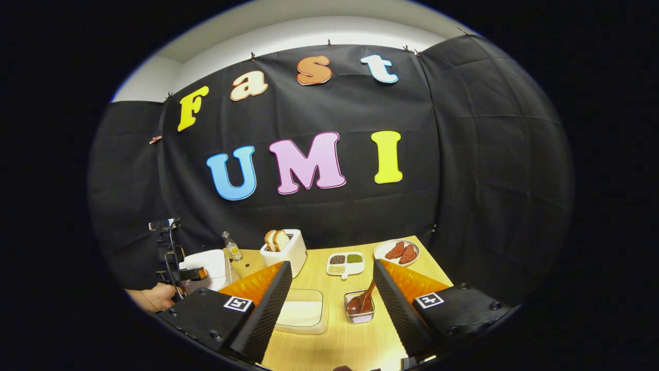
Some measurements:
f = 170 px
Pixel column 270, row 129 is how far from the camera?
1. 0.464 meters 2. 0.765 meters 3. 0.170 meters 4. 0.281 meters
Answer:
2
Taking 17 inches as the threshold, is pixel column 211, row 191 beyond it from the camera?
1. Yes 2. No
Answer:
1
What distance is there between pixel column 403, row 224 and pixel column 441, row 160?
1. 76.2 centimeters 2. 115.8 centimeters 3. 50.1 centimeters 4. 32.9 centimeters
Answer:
3
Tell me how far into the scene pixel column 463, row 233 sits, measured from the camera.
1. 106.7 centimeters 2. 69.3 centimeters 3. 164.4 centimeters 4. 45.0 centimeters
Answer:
2
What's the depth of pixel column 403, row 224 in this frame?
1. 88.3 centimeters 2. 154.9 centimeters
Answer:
1
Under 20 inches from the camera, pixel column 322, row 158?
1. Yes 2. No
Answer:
2
